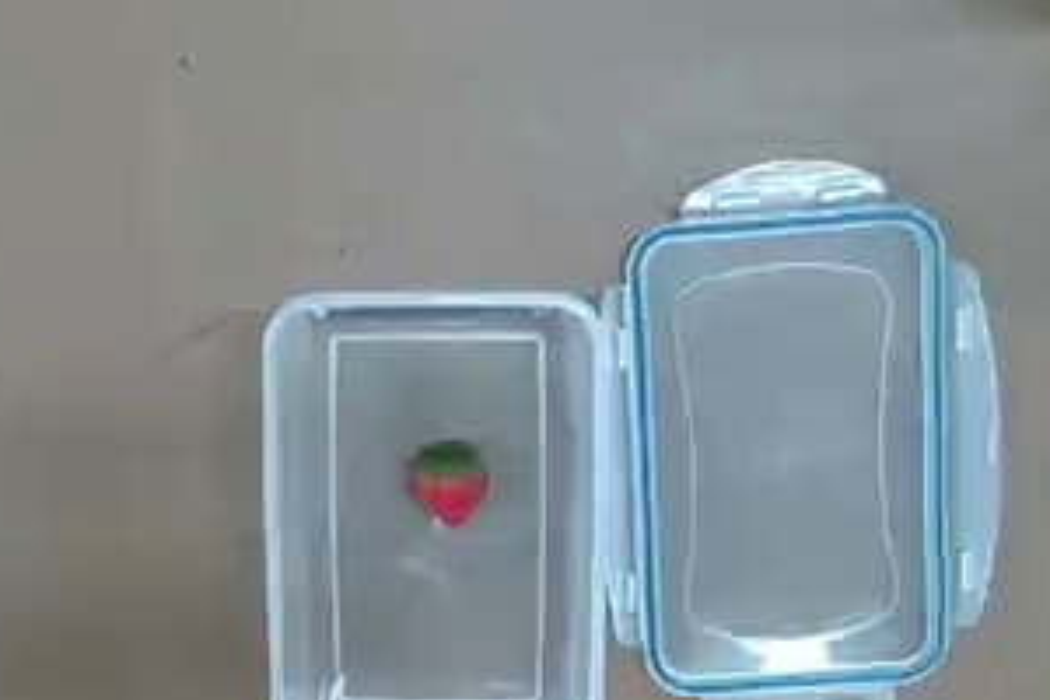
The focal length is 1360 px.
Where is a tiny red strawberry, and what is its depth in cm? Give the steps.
Position in the image: (449, 484)
Edges: (448, 442), (448, 530)
Size in the image = 530 - 442 = 88 px
Real size: about 3.7 cm
Depth = focal length * real size / size in the image = 1360 * 3.7 / 88 = 57.2 cm
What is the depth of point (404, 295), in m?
0.520
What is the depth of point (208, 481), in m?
0.582
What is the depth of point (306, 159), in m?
0.558
